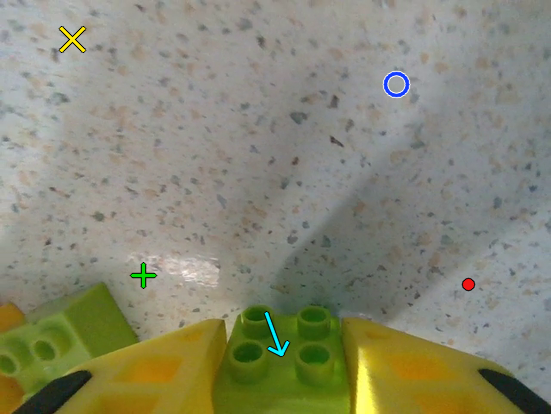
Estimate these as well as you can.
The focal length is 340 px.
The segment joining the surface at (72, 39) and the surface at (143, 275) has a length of 7.3 cm.
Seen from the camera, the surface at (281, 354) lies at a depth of 8.7 cm.
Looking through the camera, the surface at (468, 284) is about 9.6 cm away.
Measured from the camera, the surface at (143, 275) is 11.2 cm away.
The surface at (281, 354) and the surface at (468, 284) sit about 5.7 cm from each other.
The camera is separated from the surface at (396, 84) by 8.4 cm.
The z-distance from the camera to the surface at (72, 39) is 9.3 cm.
